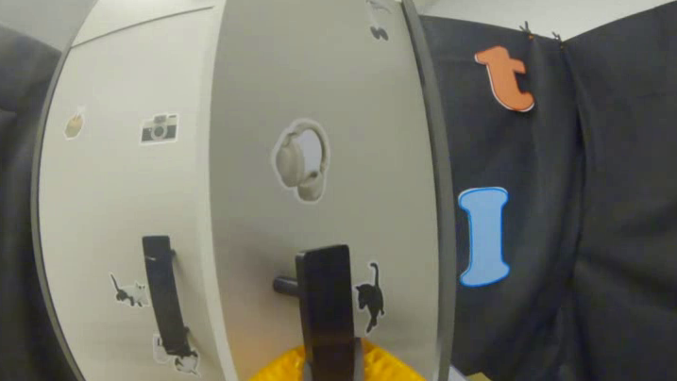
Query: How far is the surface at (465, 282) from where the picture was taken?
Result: About 28 in.
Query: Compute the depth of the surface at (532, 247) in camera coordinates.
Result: About 29 in.
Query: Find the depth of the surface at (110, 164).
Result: About 9 in.
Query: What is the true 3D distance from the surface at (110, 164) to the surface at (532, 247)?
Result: About 37 in.
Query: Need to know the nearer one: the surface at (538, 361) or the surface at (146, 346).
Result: The surface at (146, 346).
